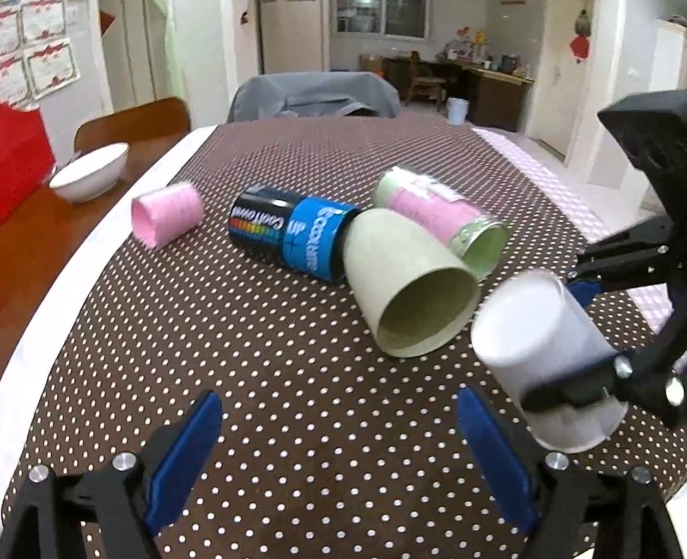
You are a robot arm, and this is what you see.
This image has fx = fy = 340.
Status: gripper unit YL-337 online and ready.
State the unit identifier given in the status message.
The unit identifier is YL-337.
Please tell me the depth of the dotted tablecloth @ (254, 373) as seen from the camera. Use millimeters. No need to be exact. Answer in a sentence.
It's roughly 221 mm from the lens.
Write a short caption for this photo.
Robot grippers at a cluttered table
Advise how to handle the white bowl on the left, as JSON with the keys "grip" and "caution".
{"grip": "hold it gently by the rim", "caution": "keep it level and avoid knocking it, as it may be breakable"}
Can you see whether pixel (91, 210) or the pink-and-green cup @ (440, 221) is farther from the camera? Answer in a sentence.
Pixel (91, 210) is further.
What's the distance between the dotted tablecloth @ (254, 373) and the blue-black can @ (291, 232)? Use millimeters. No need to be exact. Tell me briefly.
Roughly 112 mm.
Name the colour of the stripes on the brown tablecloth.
It has white dots, not stripes.
